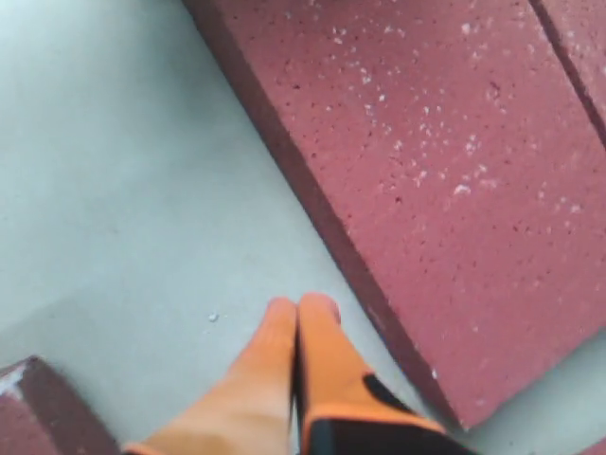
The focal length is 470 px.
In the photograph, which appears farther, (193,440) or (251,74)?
(251,74)

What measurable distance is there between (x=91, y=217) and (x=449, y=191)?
15.0 cm

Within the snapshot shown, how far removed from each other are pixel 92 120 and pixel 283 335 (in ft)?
0.500

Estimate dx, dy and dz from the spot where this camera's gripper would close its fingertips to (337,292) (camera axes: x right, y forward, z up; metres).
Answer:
(0.017, 0.101, -0.008)

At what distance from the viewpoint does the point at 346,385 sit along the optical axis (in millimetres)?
77

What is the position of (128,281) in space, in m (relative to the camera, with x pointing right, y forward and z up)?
(-0.075, 0.203, -0.032)

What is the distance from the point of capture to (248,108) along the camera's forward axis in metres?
0.208

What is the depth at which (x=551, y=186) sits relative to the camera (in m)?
0.197

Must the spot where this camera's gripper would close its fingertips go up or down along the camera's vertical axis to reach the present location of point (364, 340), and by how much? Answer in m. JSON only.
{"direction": "down", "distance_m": 0.032}

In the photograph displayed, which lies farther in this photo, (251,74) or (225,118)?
(225,118)

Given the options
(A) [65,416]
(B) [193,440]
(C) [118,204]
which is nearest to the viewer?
(B) [193,440]

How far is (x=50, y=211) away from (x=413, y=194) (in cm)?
15.0

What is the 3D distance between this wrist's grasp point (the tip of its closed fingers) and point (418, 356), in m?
0.084

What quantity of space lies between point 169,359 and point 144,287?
0.110ft

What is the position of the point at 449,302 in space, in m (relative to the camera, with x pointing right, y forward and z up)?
(0.058, 0.185, -0.038)

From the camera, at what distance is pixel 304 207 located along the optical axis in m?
0.216

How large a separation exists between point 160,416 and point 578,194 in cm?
20.3

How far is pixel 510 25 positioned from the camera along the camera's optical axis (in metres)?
0.197

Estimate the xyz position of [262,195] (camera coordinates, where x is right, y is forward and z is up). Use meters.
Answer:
(-0.018, 0.216, 0.005)

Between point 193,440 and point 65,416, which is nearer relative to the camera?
point 193,440

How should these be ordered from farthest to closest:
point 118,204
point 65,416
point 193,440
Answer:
point 118,204 > point 65,416 > point 193,440

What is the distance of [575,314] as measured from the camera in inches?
7.70

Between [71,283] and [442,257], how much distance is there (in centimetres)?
15.4

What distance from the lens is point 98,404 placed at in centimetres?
20.0

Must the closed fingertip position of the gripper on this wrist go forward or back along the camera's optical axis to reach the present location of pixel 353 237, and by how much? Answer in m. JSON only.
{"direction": "forward", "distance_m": 0.058}

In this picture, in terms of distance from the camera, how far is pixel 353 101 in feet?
0.588

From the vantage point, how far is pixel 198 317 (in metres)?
0.209
